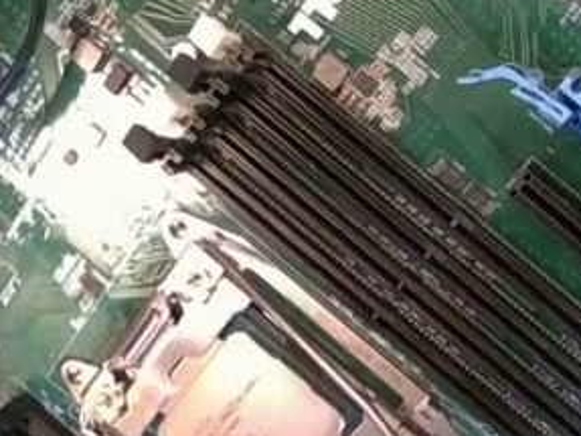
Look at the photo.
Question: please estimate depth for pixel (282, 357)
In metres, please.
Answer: around 0.204 m

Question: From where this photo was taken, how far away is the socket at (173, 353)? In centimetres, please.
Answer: around 21.4 cm

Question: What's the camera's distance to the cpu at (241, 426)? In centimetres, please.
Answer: around 21.0 cm

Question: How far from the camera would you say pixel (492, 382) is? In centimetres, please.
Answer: around 19.3 cm

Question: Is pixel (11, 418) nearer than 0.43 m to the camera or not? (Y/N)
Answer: Y

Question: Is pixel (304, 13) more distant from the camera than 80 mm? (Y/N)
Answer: Y

